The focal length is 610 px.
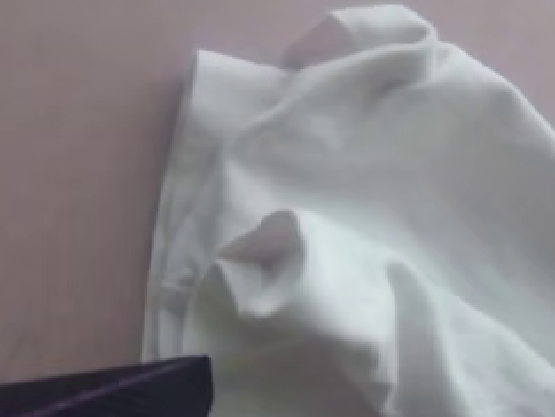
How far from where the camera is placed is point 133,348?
6.65 inches

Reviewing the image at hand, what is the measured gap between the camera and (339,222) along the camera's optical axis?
0.539ft

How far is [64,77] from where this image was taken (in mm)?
167

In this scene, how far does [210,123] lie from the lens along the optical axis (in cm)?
17.3

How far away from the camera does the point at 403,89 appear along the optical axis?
162 millimetres

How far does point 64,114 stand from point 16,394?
113 millimetres

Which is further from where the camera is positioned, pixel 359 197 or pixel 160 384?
pixel 359 197

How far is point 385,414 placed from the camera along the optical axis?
0.168 m

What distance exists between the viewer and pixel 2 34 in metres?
0.162

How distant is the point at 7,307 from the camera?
16.0 cm

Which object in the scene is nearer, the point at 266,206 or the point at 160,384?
the point at 160,384

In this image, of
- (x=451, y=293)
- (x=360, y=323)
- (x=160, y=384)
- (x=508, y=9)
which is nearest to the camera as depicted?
(x=160, y=384)

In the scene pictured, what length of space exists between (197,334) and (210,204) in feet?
0.117

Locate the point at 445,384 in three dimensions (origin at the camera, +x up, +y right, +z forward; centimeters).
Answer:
(-4.9, 4.6, 16.0)

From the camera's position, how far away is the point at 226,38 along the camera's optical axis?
0.179 meters

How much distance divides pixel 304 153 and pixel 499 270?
70 millimetres

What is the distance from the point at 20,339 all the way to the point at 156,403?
0.089 meters

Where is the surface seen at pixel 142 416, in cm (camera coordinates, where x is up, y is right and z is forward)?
(-3.1, -2.1, 8.7)

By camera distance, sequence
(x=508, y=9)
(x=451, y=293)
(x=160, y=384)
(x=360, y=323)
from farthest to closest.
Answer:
(x=508, y=9) → (x=451, y=293) → (x=360, y=323) → (x=160, y=384)

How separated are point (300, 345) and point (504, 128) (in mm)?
84

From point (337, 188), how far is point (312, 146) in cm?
1.3

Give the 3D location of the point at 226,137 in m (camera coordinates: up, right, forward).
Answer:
(0.020, -0.015, 0.172)
